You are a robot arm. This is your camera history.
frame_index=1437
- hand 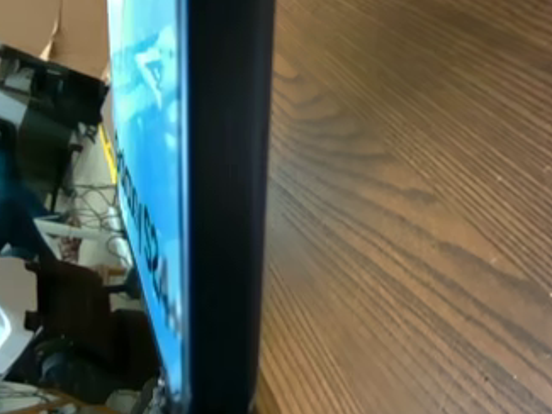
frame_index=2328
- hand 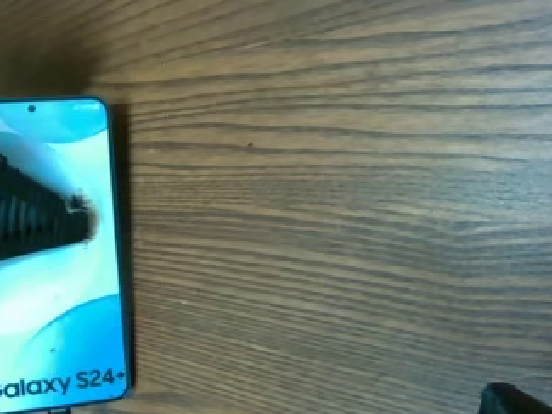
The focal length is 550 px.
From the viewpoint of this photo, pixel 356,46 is 21.7 cm away.
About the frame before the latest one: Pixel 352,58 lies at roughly 40.4 cm from the camera.
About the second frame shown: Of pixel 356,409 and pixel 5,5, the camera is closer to pixel 356,409.
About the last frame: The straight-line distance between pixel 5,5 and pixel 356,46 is 24.5 cm.
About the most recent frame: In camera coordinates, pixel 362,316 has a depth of 22.0 cm.
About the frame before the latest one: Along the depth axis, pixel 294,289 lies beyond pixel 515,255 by 11.7 cm.
